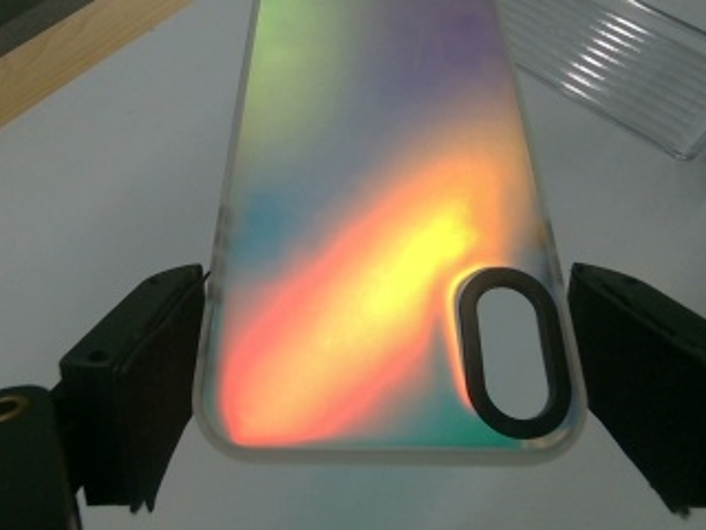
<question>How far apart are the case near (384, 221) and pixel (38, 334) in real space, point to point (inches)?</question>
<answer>9.6 inches</answer>
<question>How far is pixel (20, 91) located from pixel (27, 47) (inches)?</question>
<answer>1.9 inches</answer>
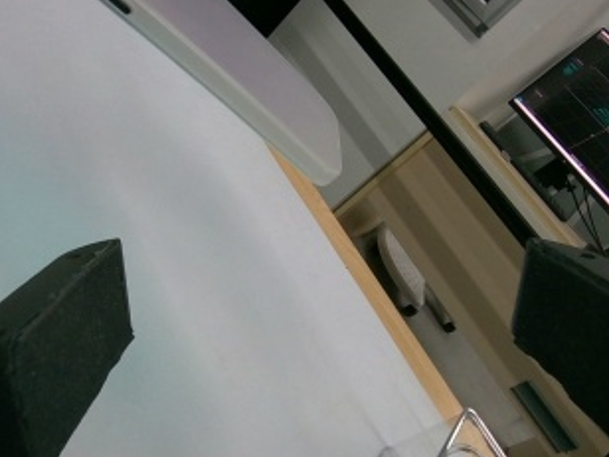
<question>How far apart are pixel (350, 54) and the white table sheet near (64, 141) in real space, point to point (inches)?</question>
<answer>55.0 inches</answer>
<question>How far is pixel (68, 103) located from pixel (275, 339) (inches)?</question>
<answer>9.2 inches</answer>
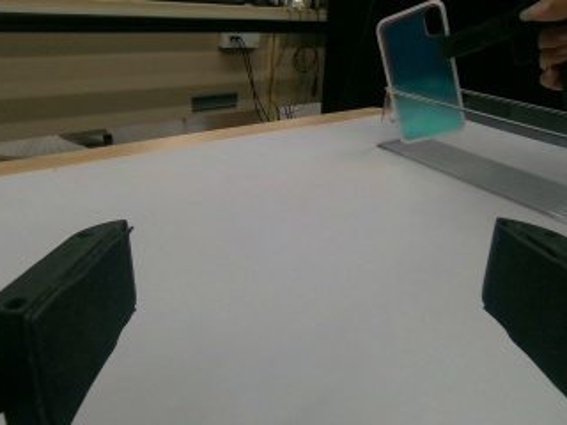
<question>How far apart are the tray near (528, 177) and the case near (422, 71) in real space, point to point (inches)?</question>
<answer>6.6 inches</answer>
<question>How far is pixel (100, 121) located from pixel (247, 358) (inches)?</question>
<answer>54.4 inches</answer>
